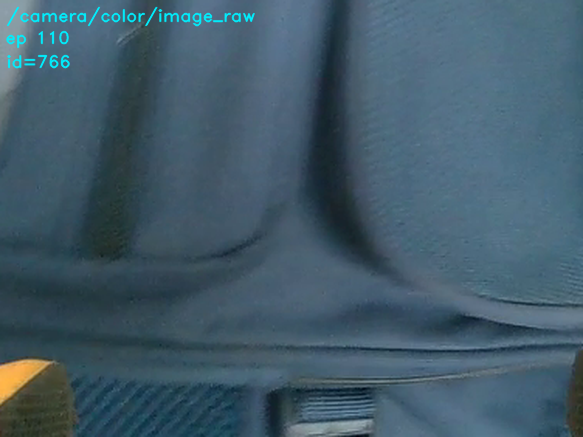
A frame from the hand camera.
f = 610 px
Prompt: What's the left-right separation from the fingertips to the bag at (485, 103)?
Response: Right: 5.1 cm.

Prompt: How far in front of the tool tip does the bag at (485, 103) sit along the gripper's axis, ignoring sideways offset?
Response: Approx. 9.9 cm.

